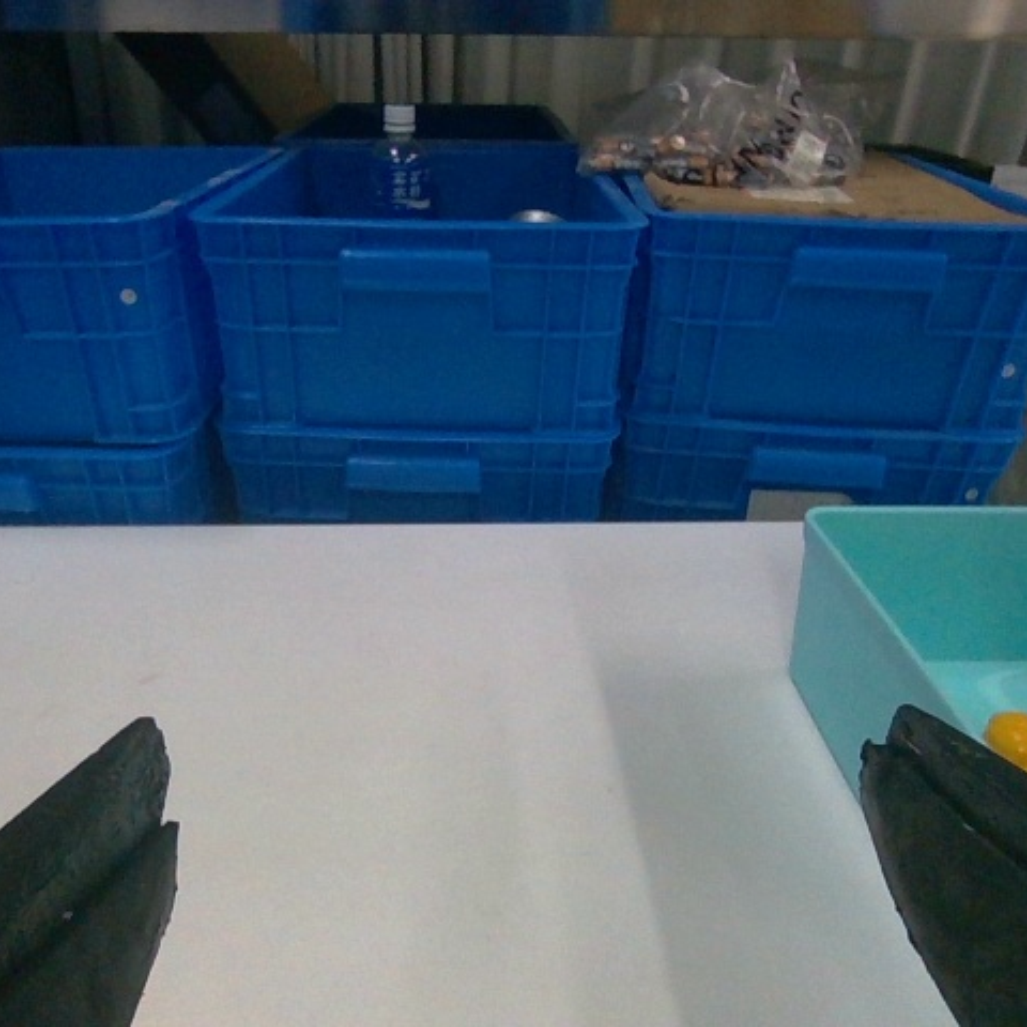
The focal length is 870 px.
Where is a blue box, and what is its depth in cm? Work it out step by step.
Pixel: (334, 476)
Opposite edges: (233, 471), (603, 479)
Span in the image = sqrt((603 - 233)^2 + (479 - 471)^2) = 370 px
Real span: about 28.8 cm
Distance from the camera = focal length * real span / span in the image = 870 * 28.8 / 370 = 67.7 cm
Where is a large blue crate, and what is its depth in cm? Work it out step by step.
Pixel: (471, 319)
Opposite edges: (215, 287), (625, 287)
Span in the image = 625 - 215 = 410 px
Real span: about 28.5 cm
Distance from the camera = focal length * real span / span in the image = 870 * 28.5 / 410 = 60.5 cm
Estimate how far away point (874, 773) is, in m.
0.102
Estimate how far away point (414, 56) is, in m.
1.857
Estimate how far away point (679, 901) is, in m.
0.360
